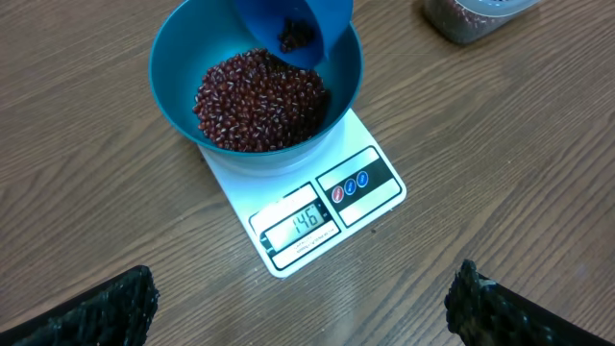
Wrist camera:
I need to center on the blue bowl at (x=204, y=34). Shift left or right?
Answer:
Left for the blue bowl at (x=204, y=34).
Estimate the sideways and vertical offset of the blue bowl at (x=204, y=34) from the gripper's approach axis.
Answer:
To center the blue bowl at (x=204, y=34) on the tool axis, the gripper moves 9.6 centimeters to the left and 6.2 centimeters up.
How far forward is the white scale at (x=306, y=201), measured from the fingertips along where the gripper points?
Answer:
Estimated 18.2 centimeters.
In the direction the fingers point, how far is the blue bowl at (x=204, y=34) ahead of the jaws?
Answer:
Approximately 24.2 centimeters.
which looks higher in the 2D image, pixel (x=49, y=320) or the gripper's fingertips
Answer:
The gripper's fingertips are higher in the 2D image.
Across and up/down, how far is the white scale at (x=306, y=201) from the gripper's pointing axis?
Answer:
You'd move 0.3 centimeters to the left and 8.0 centimeters down.
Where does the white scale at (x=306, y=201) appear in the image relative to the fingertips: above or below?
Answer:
In the image, the white scale at (x=306, y=201) is above the fingertips.
